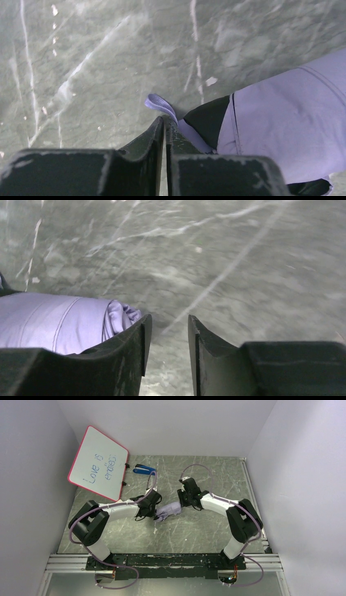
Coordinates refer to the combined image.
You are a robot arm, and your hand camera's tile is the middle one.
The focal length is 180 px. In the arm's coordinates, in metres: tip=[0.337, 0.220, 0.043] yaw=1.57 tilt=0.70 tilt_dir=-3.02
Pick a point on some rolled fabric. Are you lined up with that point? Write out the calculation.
Rolled fabric: pixel (61, 320)
Spot straight below the gripper: (174, 309)
Error right in the picture: about -0.092 m
Error up in the picture: about -0.002 m
Picture right, in the arm's axes = (cos(yaw), sin(yaw)) = (cos(1.57), sin(1.57)) = (0.001, 1.000)
Picture up, in the arm's axes = (-sin(yaw), cos(yaw)) = (-1.000, 0.001)
Move = error right * picture right + error up * picture up = -0.092 * (0.001, 1.000) + (-0.002) * (-1.000, 0.001) = (0.002, -0.092) m
Target = tip + move = (0.337, 0.220) + (0.002, -0.092) = (0.339, 0.128) m
Length of the move = sqrt(0.002^2 + (-0.092)^2) = 0.092 m
Lined up (within 0.02 m)? 0.092 >= 0.02, so no
